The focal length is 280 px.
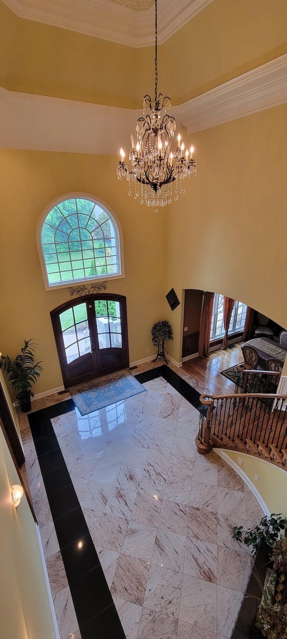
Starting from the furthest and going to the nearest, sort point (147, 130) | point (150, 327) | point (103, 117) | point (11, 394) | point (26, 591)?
point (150, 327), point (11, 394), point (103, 117), point (147, 130), point (26, 591)

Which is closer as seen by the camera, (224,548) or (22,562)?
(22,562)

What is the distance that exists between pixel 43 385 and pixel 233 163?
5.82m

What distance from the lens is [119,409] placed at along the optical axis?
6.12 metres

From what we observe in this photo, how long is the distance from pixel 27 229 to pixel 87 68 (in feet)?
8.61

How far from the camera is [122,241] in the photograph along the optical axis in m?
6.23

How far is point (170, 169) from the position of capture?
2801 millimetres

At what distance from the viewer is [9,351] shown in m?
5.67

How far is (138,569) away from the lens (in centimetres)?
348

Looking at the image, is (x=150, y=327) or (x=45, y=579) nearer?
(x=45, y=579)

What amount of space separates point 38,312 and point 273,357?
552 centimetres

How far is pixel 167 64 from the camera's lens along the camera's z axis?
12.9ft

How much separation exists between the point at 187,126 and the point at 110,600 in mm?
7198

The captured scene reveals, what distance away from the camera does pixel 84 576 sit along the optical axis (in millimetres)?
3414

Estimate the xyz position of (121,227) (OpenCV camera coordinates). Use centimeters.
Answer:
(-48, -204, 614)

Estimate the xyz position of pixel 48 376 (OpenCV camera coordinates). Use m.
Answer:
(-2.17, 1.31, 6.36)

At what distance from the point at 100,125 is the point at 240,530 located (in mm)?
6468

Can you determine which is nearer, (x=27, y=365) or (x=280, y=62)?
(x=280, y=62)

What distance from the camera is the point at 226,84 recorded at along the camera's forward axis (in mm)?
3701

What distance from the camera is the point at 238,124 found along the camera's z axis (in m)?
4.26

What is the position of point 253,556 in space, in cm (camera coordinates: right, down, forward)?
(142, 305, 358)

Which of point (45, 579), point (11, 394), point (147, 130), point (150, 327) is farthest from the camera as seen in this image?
point (150, 327)

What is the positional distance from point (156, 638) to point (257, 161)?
19.8ft
